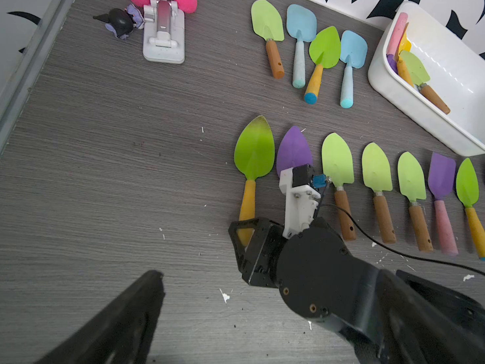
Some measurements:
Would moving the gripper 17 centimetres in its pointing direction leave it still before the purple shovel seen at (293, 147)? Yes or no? Yes
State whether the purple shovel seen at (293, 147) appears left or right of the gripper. right
